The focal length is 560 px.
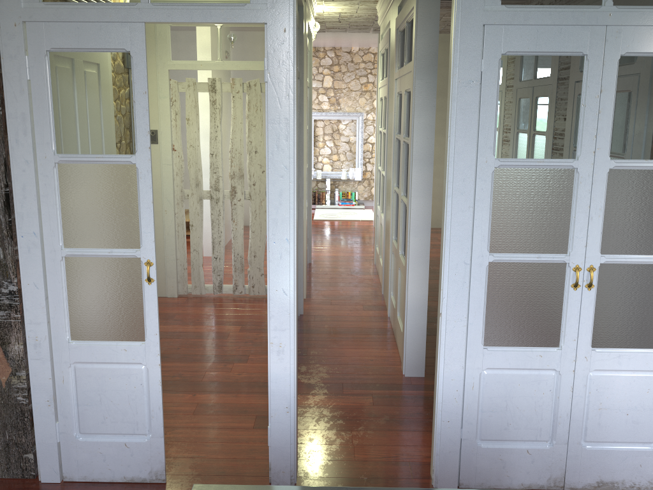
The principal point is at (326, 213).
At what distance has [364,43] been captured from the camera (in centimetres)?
988

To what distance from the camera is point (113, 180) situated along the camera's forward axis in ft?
8.33

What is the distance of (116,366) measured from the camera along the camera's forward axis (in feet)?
8.85

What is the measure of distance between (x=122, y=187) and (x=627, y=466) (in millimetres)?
2739

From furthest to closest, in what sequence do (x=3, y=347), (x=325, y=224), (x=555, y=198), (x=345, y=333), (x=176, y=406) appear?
1. (x=325, y=224)
2. (x=345, y=333)
3. (x=176, y=406)
4. (x=3, y=347)
5. (x=555, y=198)

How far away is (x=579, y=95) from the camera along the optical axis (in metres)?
2.44

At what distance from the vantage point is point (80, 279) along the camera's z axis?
103 inches

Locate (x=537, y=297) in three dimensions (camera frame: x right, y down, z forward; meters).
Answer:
(0.98, 0.39, 2.61)

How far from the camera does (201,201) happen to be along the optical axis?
5.45 m

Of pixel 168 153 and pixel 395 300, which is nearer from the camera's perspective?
pixel 395 300

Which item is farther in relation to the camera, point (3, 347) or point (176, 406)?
point (176, 406)

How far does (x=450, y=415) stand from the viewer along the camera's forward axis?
106 inches

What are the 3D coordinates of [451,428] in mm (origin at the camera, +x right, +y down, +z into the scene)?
(596, 1027, 2699)

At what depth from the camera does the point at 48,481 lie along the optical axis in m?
2.78

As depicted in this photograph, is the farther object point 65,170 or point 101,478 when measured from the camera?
point 101,478

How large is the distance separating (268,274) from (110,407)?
3.36 feet

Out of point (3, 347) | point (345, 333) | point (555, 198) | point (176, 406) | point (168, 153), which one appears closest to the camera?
point (555, 198)

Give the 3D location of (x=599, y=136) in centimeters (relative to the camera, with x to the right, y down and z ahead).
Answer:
(119, -34, 246)

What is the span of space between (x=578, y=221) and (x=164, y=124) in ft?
12.8

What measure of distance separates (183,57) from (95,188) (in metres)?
6.60

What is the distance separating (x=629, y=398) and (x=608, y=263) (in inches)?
26.6

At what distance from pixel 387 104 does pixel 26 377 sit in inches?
150

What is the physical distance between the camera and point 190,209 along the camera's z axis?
215 inches
